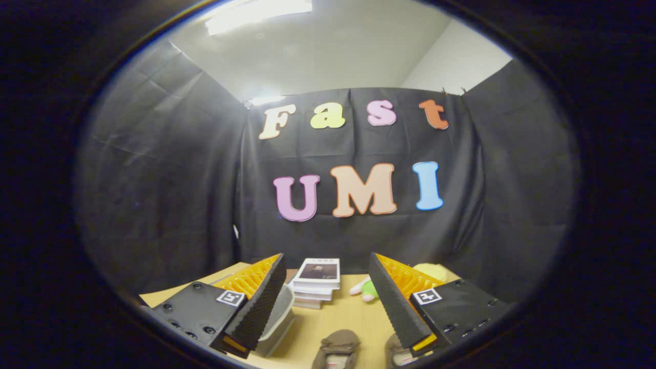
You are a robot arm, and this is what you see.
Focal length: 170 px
farther from lens, the spot at <288, 206> or the soft toy @ <370, 289>:
the spot at <288, 206>
the spot at <306, 211> distance from lens:
100.7 centimeters
the spot at <235, 105> depth estimate:
107.3 centimeters
camera range to the spot at <409, 160>:
92.5 centimeters
